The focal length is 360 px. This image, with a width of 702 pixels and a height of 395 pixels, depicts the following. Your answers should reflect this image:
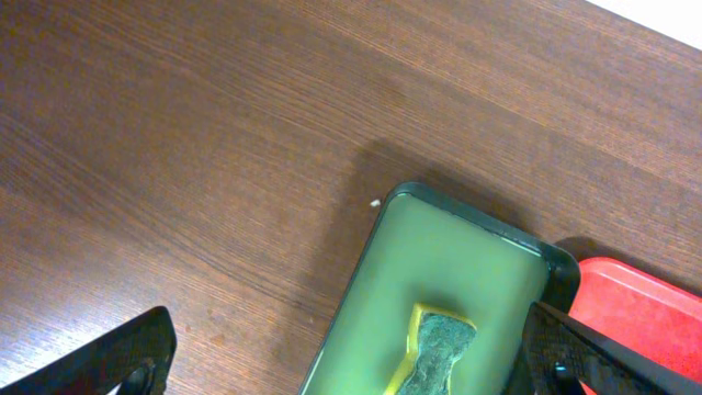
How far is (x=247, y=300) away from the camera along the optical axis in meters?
0.341

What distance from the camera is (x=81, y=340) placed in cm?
33.2

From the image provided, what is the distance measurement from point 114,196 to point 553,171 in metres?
0.440

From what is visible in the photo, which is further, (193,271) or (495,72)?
(495,72)

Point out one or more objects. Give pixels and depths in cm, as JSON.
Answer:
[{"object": "green tray", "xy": [461, 275], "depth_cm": 34.7}]

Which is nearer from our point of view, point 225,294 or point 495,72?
point 225,294

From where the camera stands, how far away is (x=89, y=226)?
34.1 centimetres

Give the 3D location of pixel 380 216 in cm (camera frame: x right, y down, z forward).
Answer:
(2.6, 1.8, 33.6)

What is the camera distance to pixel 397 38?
1.218 feet

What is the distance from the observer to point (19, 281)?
0.335m

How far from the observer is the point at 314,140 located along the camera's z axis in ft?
1.173

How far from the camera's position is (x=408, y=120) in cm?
36.3

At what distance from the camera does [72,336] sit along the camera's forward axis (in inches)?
13.07

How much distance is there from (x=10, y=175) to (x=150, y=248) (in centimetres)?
15.5

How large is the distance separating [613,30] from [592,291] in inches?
10.98

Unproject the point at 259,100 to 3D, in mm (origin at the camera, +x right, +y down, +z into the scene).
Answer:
(-94, -99, 359)

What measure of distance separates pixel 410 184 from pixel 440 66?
0.137 m
